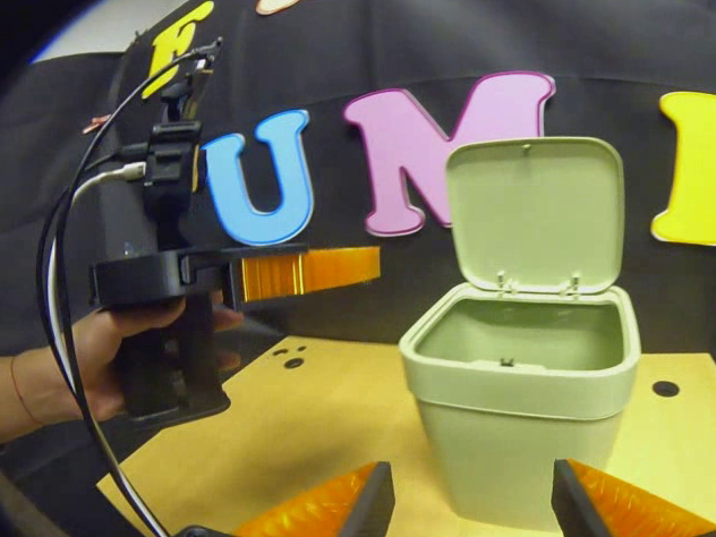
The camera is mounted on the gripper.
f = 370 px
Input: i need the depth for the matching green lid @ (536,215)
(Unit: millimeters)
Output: 352 millimeters
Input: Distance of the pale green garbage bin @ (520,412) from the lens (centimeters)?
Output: 22.9 centimeters
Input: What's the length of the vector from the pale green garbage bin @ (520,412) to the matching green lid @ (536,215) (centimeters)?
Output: 23.7 centimeters
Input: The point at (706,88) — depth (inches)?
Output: 11.1 inches
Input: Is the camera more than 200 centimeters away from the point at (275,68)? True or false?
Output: False
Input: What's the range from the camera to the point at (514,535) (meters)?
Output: 0.277 meters
